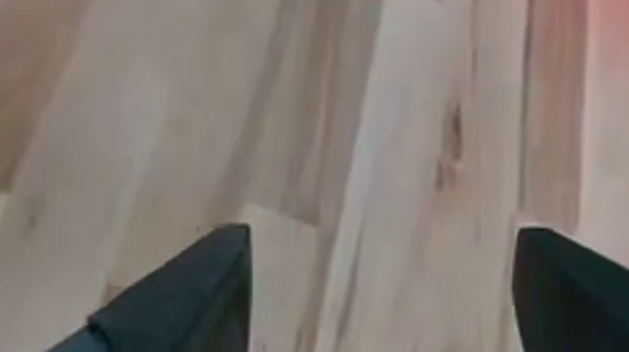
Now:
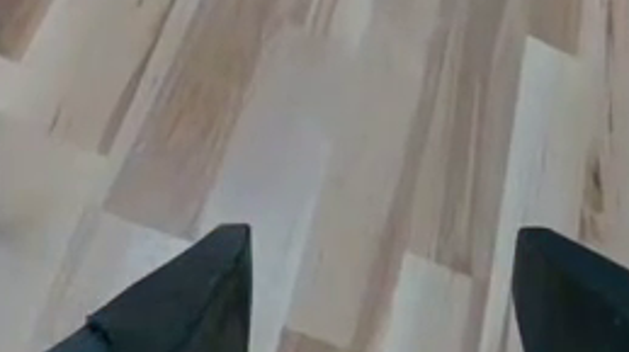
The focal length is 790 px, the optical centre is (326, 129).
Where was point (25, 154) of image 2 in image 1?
out of view
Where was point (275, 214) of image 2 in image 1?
[106, 162]
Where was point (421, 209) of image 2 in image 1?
[267, 157]
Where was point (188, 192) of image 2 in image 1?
[6, 140]
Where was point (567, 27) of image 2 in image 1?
out of view
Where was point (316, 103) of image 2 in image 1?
[155, 44]
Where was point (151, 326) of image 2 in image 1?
on the gripper
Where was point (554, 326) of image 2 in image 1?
on the gripper
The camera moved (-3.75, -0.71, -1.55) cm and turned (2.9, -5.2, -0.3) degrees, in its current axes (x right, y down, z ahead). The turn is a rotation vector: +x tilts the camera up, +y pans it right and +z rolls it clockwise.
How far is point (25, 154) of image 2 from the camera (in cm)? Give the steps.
Match in image 1: out of view, so can't triangulate
Estimated depth ~ 30.2 cm
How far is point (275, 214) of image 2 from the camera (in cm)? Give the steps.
Match in image 1: (106, 162)
Lens distortion: small
Corrected for the turn = (106, 162) rotated by (-2.9, 5.2, 0.3) degrees = (181, 200)
Disparity in x = 181 - 275 = -94 px
Pixels from centre = 181 - 326 = -145 px
Depth = (focal length * move right - pixels from centre * move ahead) / disparity = (790 * (-3.75) - (-145) * (-1.55)) / (-94) = (-2962.5 - 224.75) / (-94) = -3187.25 / (-94) = 33.9 cm
